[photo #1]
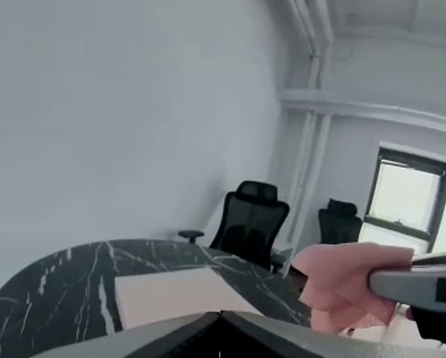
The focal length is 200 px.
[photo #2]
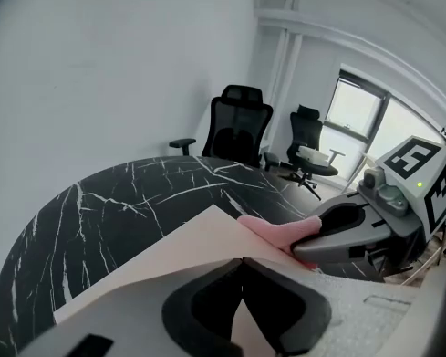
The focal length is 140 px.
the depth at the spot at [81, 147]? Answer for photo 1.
~29.7 inches
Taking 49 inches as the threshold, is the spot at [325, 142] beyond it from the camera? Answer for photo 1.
yes
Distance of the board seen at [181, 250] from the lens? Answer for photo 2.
~5.5 inches
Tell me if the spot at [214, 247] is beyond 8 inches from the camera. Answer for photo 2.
no
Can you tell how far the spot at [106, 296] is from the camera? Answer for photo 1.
~14.1 inches
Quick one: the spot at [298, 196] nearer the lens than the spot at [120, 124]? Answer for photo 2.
yes
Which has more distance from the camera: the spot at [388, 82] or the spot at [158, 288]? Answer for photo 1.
the spot at [388, 82]
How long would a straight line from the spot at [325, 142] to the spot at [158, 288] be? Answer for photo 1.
~94.3 inches
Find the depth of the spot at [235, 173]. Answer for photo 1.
~69.6 inches
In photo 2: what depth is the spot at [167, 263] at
~5.0 inches
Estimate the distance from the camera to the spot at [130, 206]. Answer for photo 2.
~10.3 inches
